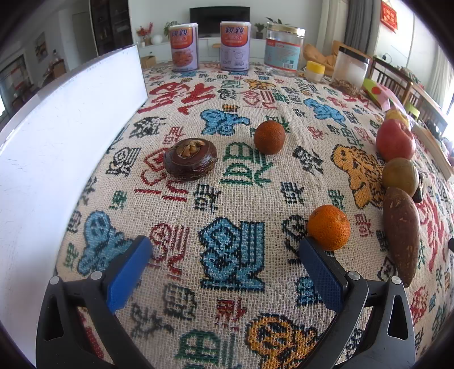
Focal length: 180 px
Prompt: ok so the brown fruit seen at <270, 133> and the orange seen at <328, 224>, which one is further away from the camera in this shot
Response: brown fruit

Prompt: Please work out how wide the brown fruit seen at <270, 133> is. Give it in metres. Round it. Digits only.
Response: 0.03

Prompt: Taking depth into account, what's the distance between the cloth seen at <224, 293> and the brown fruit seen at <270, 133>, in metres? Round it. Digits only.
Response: 0.13

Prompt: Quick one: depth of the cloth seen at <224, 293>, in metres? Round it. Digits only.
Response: 0.09

